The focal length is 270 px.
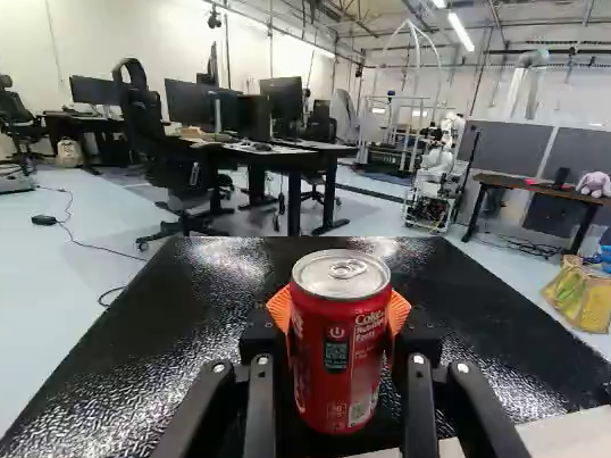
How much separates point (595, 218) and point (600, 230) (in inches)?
9.60

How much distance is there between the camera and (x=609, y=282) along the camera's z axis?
4.397ft

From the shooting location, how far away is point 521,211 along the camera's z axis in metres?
2.693

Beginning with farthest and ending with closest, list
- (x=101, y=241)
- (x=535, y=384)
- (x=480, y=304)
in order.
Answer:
(x=101, y=241)
(x=480, y=304)
(x=535, y=384)

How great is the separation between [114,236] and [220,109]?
4.507ft

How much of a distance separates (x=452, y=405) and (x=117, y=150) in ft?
19.560

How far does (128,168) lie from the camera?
490.3cm

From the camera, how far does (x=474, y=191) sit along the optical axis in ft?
9.705

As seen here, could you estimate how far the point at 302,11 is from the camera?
6509mm

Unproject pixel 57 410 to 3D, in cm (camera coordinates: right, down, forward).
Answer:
(-15.8, 11.7, 18.1)

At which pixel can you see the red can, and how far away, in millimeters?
(340, 355), 141 millimeters

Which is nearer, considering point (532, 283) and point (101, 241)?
point (532, 283)

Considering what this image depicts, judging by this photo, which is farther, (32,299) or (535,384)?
(32,299)

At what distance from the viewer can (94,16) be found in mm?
4578

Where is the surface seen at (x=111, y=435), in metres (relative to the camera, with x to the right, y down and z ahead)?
(-0.116, 0.124, 0.167)

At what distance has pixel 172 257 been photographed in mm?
389

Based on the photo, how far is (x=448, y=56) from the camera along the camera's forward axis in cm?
630.5

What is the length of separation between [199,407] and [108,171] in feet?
18.040
